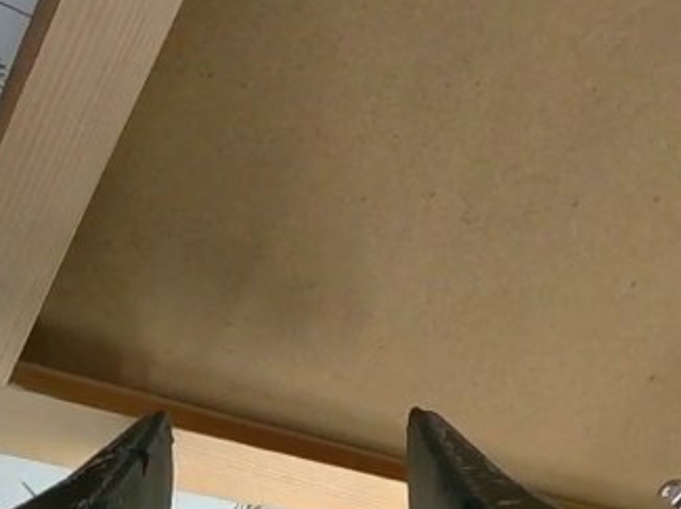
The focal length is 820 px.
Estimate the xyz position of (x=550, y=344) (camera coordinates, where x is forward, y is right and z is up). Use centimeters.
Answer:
(19.2, 4.8, -2.1)

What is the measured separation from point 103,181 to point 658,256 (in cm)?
12.3

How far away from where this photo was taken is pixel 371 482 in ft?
0.60

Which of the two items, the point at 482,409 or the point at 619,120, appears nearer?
the point at 619,120

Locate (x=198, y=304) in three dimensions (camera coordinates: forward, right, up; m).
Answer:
(0.156, -0.027, -0.010)

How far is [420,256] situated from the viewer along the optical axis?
0.17 metres

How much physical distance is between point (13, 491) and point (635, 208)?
0.481 feet

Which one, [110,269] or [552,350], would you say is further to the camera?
[552,350]

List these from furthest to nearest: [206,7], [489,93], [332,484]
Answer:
1. [332,484]
2. [489,93]
3. [206,7]

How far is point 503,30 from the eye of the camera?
0.15 meters

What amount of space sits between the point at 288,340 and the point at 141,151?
0.05 m

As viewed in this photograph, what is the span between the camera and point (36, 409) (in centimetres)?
14.3

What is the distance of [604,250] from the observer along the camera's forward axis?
18.3 centimetres

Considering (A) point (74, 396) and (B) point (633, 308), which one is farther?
(B) point (633, 308)

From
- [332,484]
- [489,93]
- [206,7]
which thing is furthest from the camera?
[332,484]

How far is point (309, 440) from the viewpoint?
0.18 metres

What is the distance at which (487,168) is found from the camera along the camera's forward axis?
0.536 ft

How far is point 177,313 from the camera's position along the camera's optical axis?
155 mm

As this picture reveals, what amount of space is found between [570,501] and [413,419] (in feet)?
0.33

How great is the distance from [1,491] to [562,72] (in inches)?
5.59

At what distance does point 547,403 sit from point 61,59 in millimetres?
139

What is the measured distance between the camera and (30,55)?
0.397 ft

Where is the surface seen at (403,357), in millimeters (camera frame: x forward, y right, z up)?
(179, 14, -23)
